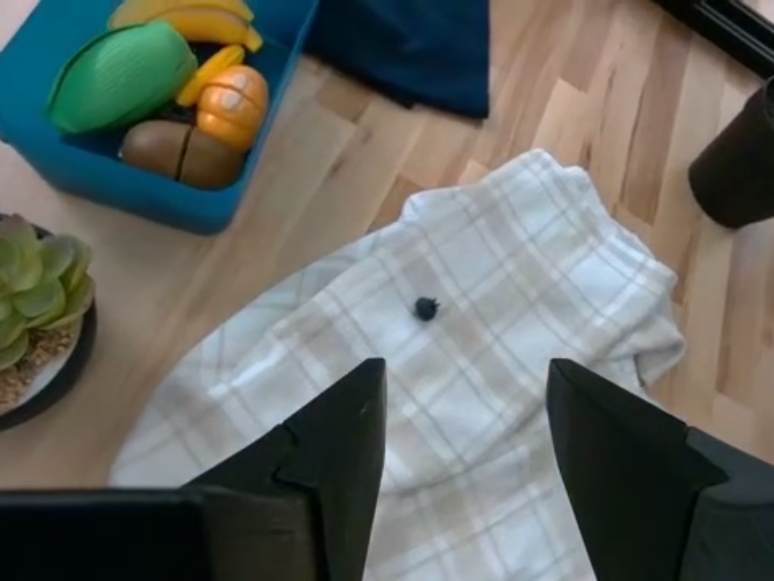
Measured from the gripper's fingertips, which is closer: the yellow banana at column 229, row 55 or the teal-blue rectangular plastic tupperware? -> teal-blue rectangular plastic tupperware
When the plaid cloth at column 549, row 283 is moved to the yellow banana, does it go right or left in the photo? -> left
If the robot picked up the teal-blue rectangular plastic tupperware and carried it to the plaid cloth at column 549, row 283, would that object end up farther from the camera or closer to it than where it started? -> farther
Toward the plaid cloth at column 549, row 283 in the image: is the yellow banana moved up or down? -> down
